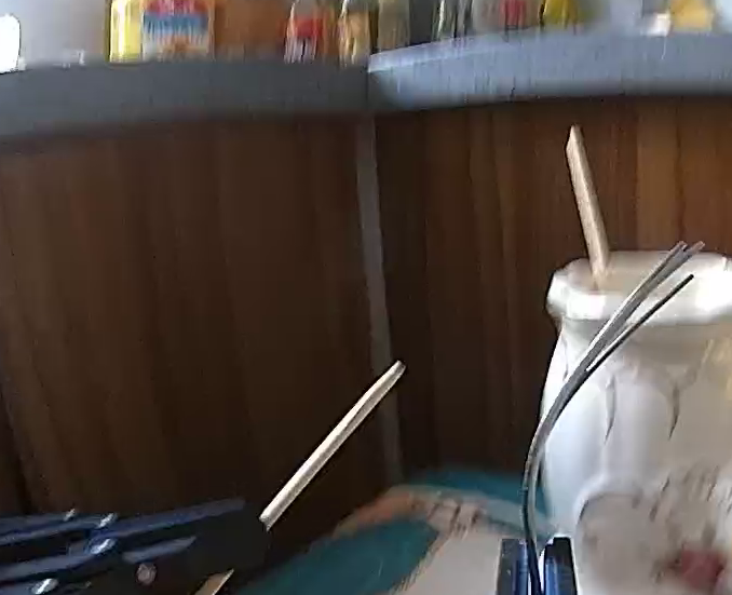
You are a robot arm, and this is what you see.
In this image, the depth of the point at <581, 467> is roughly 216 millimeters.
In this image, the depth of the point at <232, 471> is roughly 515 millimeters.
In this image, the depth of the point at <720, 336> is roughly 188 millimeters.
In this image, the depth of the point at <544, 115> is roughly 489 millimeters.
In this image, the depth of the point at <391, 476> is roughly 668 millimeters.
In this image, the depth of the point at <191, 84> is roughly 435 millimeters.
